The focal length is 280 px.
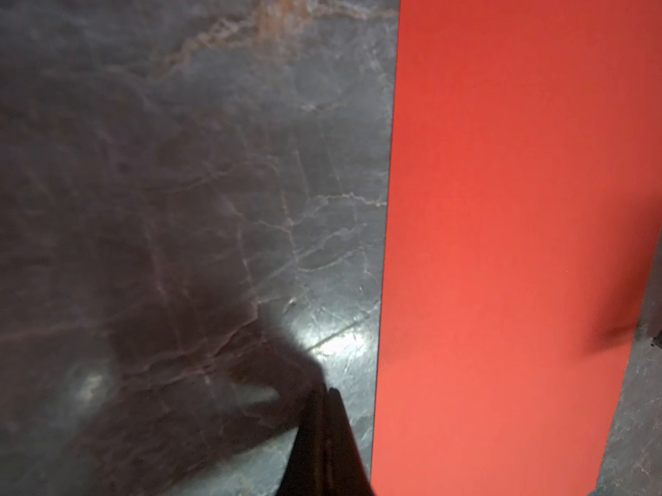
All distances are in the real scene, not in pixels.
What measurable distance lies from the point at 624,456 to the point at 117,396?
0.362 m

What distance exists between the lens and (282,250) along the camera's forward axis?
0.082 m

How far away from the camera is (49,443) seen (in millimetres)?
67

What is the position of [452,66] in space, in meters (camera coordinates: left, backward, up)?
(-0.041, -0.094, 0.057)

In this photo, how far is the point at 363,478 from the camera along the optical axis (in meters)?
0.062

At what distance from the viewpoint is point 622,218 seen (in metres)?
0.159

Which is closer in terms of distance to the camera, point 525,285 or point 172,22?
point 172,22

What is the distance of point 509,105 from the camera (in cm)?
10.8

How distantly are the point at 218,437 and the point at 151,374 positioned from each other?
0.094 feet

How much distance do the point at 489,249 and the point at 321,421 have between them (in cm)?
9.2

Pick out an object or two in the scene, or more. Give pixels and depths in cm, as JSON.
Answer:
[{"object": "paper", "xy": [531, 258], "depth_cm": 13.2}]

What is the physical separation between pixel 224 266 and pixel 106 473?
0.199 ft

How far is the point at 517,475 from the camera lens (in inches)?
6.57

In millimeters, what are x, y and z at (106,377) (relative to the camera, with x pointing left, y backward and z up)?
(57, -69, -31)

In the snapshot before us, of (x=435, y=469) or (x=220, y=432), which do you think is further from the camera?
(x=435, y=469)

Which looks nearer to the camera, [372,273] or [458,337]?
[372,273]

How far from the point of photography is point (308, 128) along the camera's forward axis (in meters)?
0.078

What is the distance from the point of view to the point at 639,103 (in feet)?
0.471
